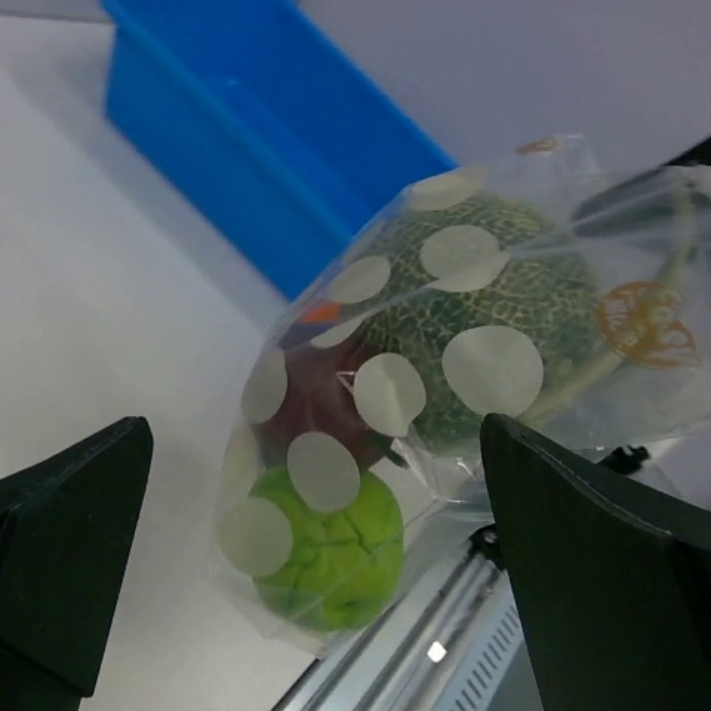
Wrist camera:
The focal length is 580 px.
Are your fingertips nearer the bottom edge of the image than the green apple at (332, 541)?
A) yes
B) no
B
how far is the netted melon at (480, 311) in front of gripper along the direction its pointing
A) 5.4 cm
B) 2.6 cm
A
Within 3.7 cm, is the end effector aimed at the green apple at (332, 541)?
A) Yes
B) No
B
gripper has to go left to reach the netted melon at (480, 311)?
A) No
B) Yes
A
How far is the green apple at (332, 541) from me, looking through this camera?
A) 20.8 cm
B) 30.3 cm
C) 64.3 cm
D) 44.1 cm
A
